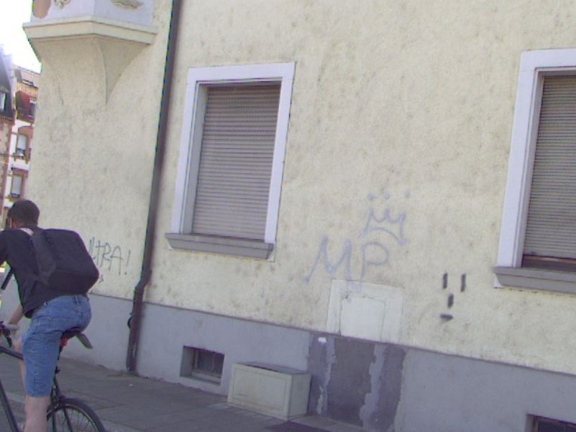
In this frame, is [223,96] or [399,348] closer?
[399,348]

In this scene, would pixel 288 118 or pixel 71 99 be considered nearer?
pixel 288 118

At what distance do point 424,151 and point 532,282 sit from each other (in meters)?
1.64

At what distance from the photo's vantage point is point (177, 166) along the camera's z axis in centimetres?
908

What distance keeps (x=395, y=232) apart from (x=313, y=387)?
175cm

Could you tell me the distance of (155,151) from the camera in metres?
9.23

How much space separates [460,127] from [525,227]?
1.09m

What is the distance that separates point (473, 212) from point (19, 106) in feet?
224

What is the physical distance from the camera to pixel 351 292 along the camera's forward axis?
298 inches

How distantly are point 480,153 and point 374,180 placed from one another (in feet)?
3.64

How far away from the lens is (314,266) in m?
7.83

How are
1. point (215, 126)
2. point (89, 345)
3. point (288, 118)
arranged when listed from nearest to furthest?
point (89, 345), point (288, 118), point (215, 126)

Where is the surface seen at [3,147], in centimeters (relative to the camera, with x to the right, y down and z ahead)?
(-2489, -564, 6765)

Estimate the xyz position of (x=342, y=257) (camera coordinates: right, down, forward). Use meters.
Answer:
(0.57, 0.42, 7.65)

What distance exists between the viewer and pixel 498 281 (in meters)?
6.78

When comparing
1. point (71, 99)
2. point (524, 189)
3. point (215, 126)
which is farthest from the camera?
point (71, 99)

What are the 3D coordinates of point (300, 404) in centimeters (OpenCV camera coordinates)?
(14, 182, 740)

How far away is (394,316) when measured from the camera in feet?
23.9

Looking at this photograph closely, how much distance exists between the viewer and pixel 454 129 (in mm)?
7177

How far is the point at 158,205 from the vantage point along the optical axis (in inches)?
360

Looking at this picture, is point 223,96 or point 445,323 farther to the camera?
point 223,96

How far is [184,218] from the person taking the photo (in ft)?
29.4

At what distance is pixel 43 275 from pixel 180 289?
459 centimetres
